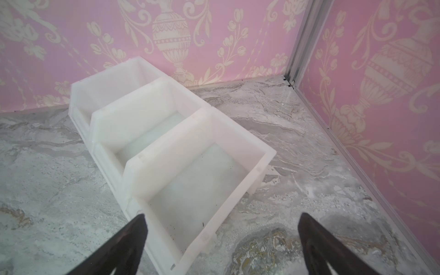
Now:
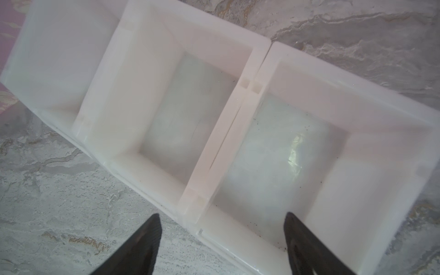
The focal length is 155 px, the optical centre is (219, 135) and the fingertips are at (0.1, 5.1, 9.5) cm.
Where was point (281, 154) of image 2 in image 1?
[209, 179]
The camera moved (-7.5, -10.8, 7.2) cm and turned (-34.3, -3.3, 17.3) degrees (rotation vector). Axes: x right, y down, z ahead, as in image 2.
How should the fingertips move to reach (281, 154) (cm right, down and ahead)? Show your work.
Same point in image 1: (209, 179)
Lens distortion: small
Without the rotation = (209, 179) rotated by (34.3, 3.3, -17.3) degrees = (217, 84)
Disparity in y = 84 - 154 = -70 px
Pixels from centre = 84 - 135 = -51 px
Depth = (focal length * move down - pixels from centre * move ahead) / disparity = (155 * (-10.8) - (-51) * 7.2) / (-70) = (-1674 - (-367.2)) / (-70) = -1306.8 / (-70) = 18.7 cm
Right of the camera: about 7.3 cm
Down from the camera: about 2.2 cm
From the fingertips = (right, down, depth) - fingertips = (7.3, 2.2, 18.7) - (0.1, 5.1, 9.5) = (7.2, -2.9, 9.2) cm
Between the fingers? no
